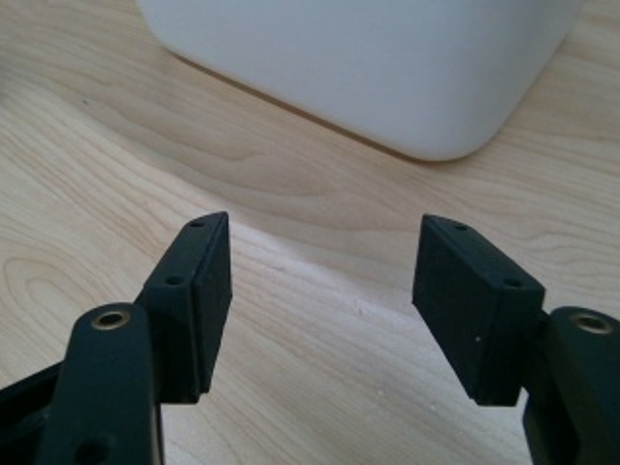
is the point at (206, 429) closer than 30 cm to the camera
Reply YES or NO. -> YES
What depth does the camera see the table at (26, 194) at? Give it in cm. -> ~24.2 cm
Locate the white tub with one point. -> (365, 59)
